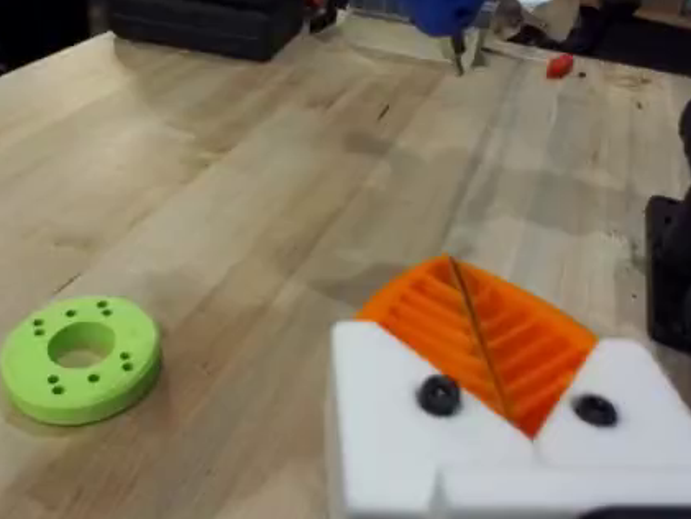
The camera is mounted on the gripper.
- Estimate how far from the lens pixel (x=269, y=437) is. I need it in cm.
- The depth is 33 cm.
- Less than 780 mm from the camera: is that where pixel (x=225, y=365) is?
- Yes
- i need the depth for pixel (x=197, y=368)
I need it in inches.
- Looks like 14 in.
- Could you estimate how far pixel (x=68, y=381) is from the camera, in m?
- The camera is 0.32 m from pixel (x=68, y=381).
